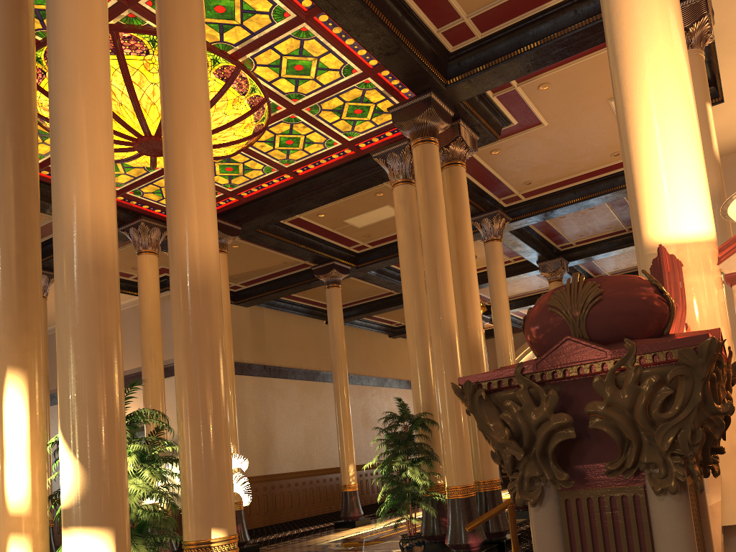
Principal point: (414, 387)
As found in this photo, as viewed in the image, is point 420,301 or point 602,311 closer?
point 602,311

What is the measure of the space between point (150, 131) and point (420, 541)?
20.1 feet

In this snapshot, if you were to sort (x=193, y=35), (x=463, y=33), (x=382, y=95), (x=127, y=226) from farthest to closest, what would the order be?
1. (x=127, y=226)
2. (x=382, y=95)
3. (x=463, y=33)
4. (x=193, y=35)

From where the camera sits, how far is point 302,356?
1874 cm

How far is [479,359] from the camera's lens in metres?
8.50

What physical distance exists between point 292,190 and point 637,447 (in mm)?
10600

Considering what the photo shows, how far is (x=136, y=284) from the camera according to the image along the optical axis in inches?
584

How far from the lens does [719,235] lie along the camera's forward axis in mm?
6582

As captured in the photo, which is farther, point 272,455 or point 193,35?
point 272,455

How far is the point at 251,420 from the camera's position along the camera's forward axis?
16.6 metres

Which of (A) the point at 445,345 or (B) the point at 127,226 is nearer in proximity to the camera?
(A) the point at 445,345

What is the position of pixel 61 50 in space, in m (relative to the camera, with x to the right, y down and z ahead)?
(-2.18, -2.03, 3.78)

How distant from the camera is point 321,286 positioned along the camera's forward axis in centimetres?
1688

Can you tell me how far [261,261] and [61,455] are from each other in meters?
11.5

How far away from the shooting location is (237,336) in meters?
16.6

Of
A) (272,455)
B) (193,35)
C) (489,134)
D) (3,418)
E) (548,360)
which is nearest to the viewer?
(548,360)

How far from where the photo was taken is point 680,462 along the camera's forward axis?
1.04m

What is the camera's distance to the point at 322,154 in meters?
9.75

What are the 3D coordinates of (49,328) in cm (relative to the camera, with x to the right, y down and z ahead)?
(-1079, -174, 1832)

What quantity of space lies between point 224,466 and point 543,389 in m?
3.56

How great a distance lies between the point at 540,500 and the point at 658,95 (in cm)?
240

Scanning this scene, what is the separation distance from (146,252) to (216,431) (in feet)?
25.6

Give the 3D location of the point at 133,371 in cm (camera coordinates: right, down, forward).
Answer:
(-745, -40, 1638)
